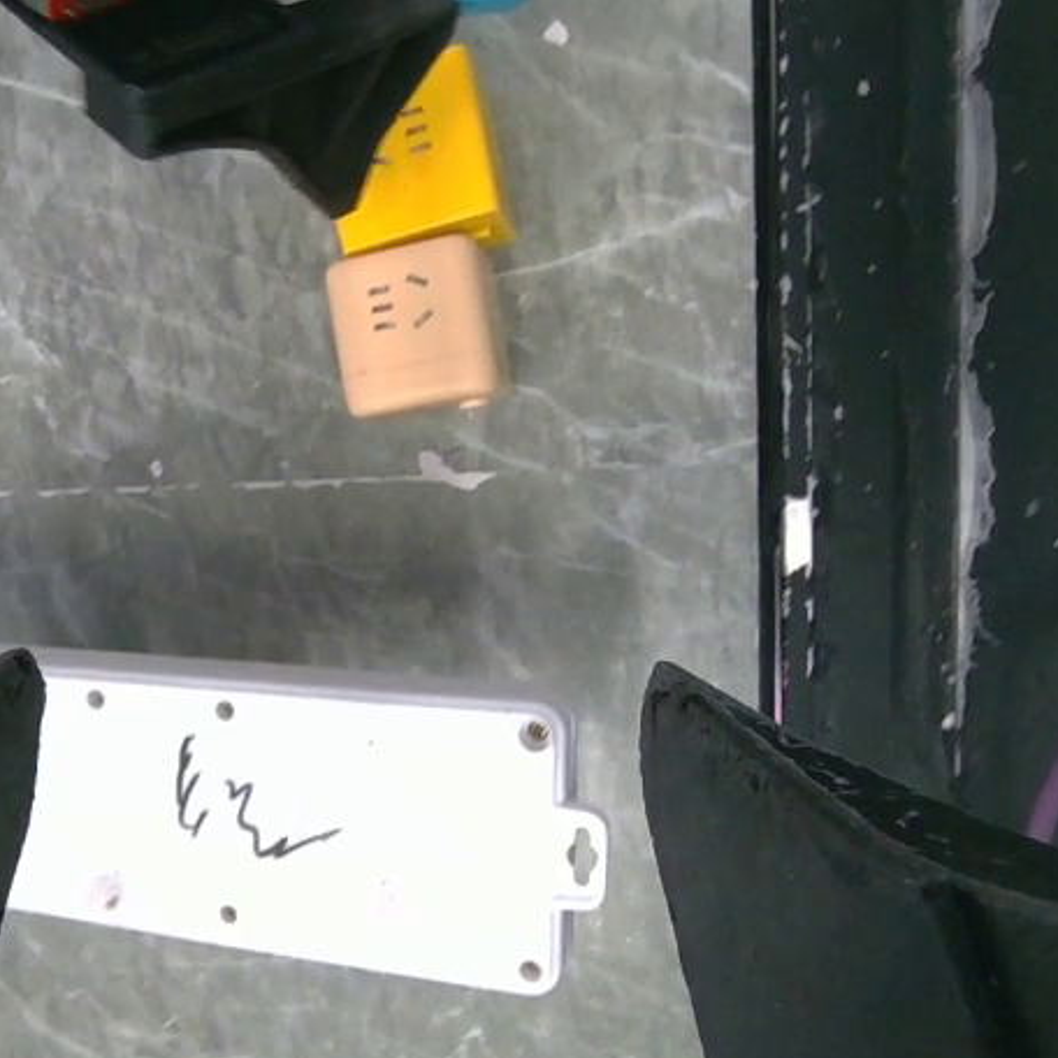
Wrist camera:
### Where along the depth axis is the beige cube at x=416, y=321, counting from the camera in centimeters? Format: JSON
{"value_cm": 35.7}

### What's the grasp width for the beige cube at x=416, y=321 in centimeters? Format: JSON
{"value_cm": 5.8}

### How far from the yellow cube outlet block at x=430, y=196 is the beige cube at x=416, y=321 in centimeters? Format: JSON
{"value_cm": 4.3}

